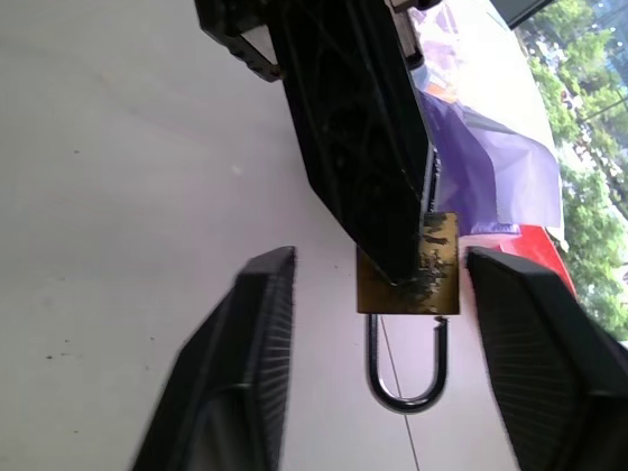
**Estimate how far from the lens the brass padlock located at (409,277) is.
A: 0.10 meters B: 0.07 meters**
A

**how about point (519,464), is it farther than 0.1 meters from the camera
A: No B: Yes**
A

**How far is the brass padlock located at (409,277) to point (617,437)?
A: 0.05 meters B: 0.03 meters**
A

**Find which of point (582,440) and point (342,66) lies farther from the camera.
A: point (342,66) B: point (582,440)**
A

